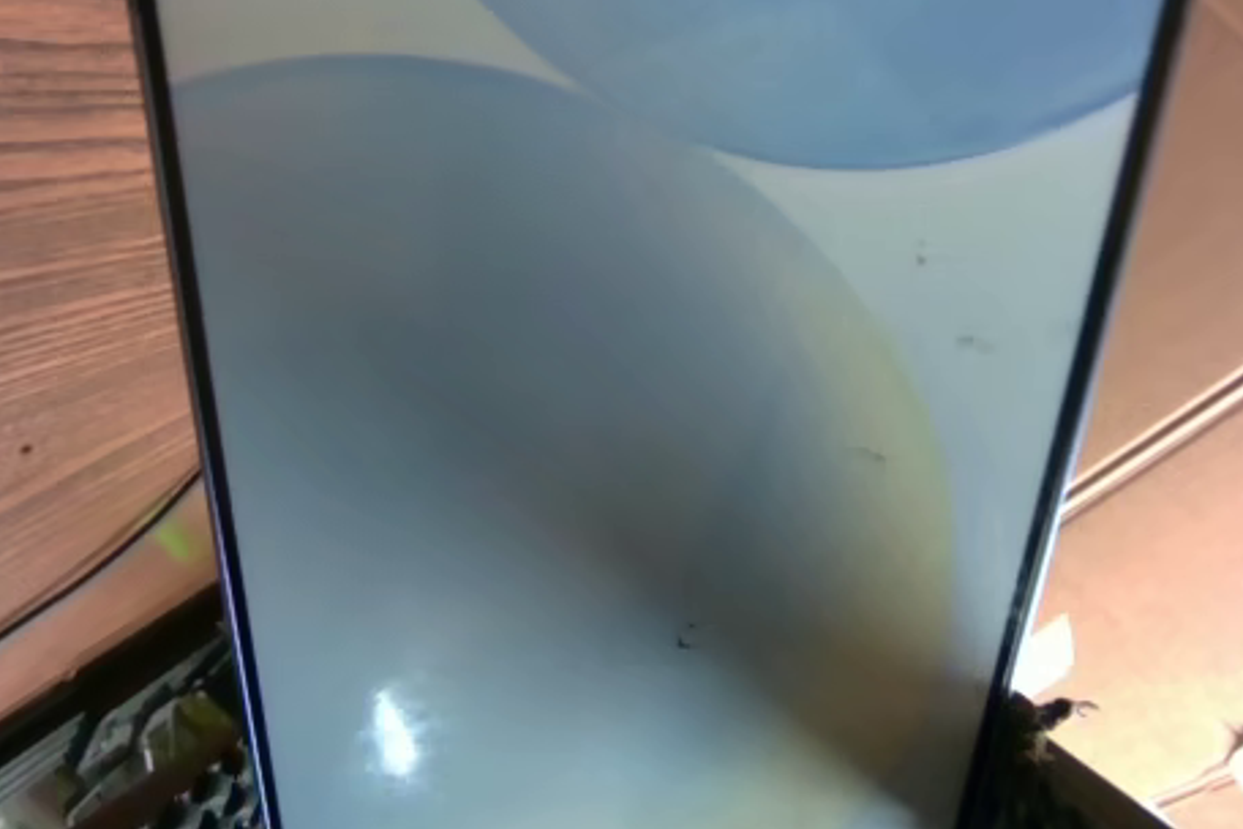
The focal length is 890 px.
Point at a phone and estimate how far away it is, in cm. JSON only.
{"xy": [650, 235], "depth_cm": 6.9}
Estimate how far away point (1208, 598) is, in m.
0.805
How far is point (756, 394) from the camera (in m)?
0.073
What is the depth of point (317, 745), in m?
0.086
